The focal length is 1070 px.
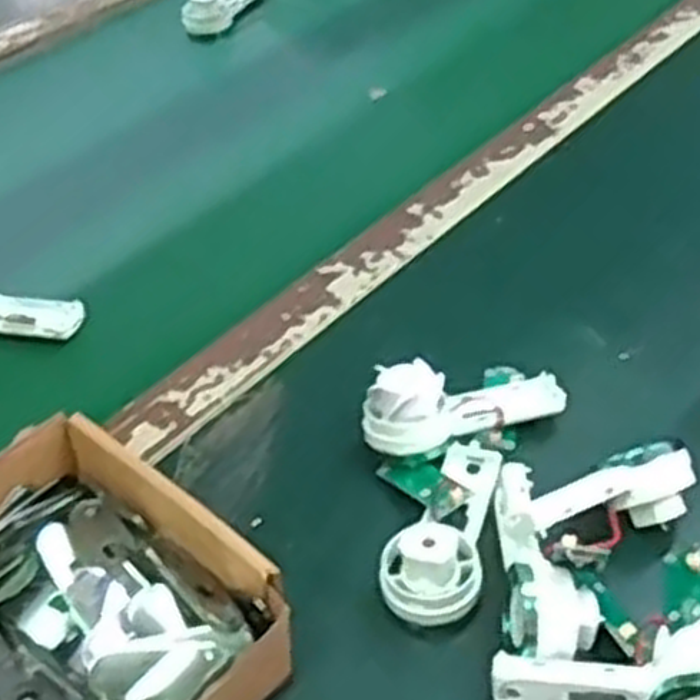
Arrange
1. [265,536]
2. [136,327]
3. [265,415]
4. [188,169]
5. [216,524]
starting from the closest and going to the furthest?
[216,524] → [265,536] → [265,415] → [136,327] → [188,169]

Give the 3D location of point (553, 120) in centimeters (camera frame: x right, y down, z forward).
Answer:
(13.6, -15.3, 70.5)

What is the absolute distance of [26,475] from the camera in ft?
1.498

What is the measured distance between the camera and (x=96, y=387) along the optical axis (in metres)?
0.654

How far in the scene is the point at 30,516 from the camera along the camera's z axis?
440 mm

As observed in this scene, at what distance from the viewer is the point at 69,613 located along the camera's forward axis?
419mm

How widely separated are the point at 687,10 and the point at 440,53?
0.231 metres

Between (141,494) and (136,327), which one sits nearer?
(141,494)

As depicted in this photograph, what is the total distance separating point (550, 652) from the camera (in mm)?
390

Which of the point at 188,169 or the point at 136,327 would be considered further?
the point at 188,169

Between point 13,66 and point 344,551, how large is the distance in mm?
542

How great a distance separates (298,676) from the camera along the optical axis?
16.61 inches

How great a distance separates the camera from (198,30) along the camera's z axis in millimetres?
861

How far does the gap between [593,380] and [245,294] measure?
32.8cm

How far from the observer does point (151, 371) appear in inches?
27.17

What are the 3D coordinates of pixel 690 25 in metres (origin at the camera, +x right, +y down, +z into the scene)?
(0.257, -0.245, 0.793)

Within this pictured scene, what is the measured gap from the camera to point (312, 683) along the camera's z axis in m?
0.420

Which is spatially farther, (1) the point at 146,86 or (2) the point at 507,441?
(1) the point at 146,86

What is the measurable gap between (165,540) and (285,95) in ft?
1.724

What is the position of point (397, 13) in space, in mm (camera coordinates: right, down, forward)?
(42, -300, 942)

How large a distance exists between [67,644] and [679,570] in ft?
0.804

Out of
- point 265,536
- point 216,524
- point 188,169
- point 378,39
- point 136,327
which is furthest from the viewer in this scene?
point 378,39

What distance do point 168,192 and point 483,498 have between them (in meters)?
0.401
